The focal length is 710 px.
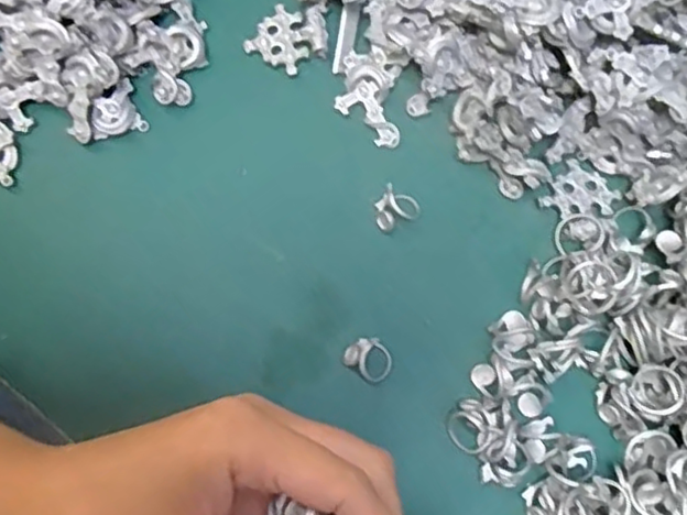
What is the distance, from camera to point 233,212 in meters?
0.372

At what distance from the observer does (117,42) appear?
0.369m

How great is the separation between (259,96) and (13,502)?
0.791 feet

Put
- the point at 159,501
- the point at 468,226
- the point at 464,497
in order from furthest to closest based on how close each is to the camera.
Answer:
the point at 468,226 > the point at 464,497 > the point at 159,501

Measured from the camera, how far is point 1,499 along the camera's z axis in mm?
218

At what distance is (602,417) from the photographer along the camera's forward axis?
0.345 meters

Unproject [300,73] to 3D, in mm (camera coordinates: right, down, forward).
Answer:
(-24, -100, 387)

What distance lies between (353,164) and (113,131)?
0.128 metres

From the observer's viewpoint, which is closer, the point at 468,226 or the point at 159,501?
the point at 159,501

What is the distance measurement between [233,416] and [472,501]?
0.175 m

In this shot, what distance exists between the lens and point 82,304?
360 mm

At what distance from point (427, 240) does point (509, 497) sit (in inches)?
5.17

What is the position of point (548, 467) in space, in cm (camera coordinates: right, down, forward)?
(9.6, 9.8, 33.3)

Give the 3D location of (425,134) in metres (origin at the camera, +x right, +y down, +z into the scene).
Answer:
(0.044, -0.065, 0.380)

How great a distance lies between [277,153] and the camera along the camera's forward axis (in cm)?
38.0

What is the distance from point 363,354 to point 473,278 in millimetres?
71

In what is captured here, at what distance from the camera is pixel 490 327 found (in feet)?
1.162

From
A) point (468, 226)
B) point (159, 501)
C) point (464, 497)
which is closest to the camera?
point (159, 501)

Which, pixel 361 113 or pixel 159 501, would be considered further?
pixel 361 113

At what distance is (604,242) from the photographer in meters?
0.352

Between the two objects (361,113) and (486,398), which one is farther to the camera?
(361,113)

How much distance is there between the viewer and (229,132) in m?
0.381

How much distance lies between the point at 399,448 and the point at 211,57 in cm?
22.8
